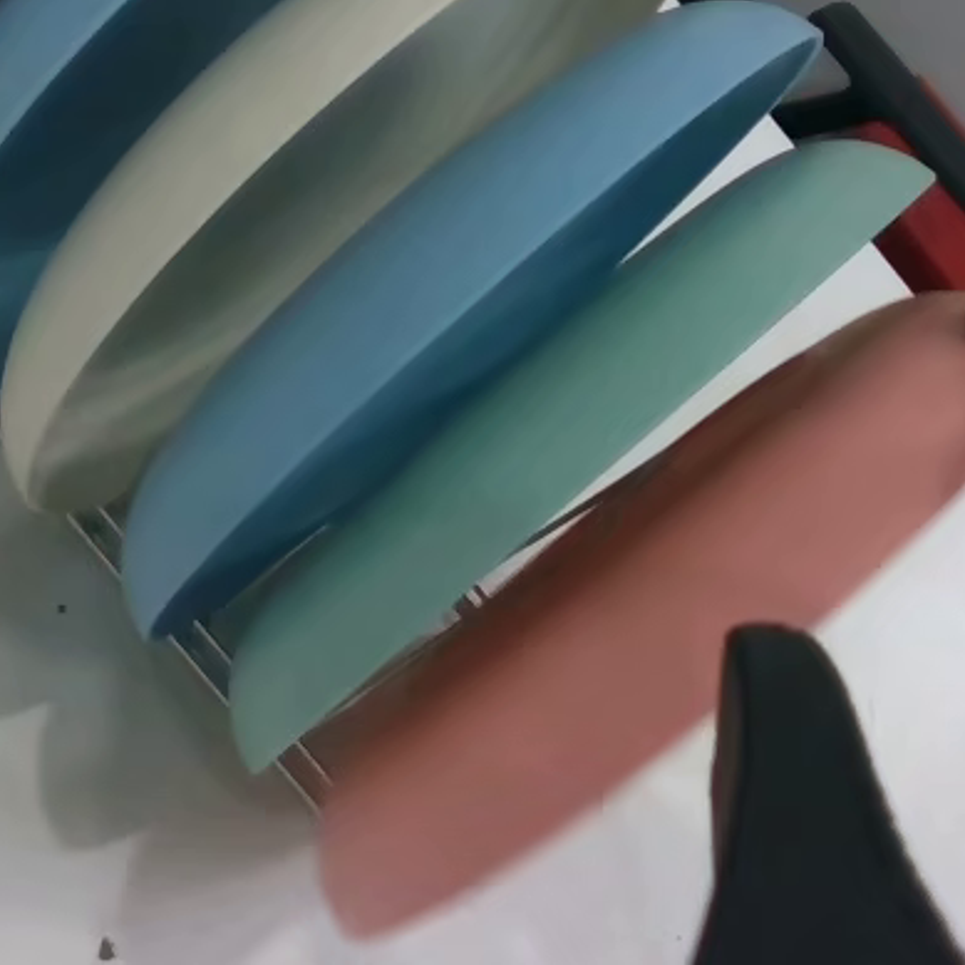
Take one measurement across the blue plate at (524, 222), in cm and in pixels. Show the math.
True size: about 17.9 cm
Edges: (124, 579), (763, 6)
Size in the image = sqrt((763 - 124)^2 + (579 - 6)^2) = 858 px
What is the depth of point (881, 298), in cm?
78.5
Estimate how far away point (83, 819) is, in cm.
35.8
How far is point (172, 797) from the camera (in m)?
0.376
